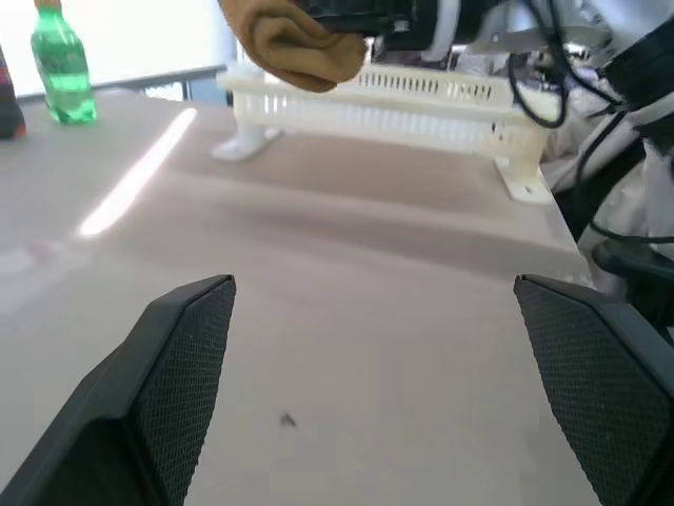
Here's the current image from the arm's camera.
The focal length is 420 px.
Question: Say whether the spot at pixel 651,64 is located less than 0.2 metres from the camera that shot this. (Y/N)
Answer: N.

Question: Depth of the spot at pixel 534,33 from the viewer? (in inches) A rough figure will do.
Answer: 10

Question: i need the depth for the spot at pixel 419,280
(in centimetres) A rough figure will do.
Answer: 30

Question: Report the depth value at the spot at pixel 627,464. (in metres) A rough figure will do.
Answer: 0.06

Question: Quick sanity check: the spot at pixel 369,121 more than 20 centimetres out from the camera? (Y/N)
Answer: Y.

